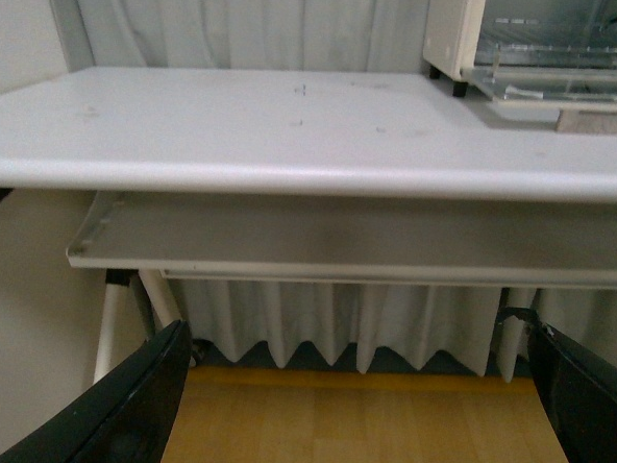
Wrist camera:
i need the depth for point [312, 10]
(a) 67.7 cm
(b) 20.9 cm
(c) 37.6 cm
a
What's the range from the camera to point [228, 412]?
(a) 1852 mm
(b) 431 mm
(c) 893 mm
c
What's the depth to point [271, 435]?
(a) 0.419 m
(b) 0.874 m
b
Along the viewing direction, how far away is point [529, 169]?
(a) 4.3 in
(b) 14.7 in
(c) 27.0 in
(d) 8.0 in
b
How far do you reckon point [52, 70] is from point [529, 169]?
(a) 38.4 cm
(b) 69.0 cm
b
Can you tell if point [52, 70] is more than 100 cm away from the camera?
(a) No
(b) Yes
a
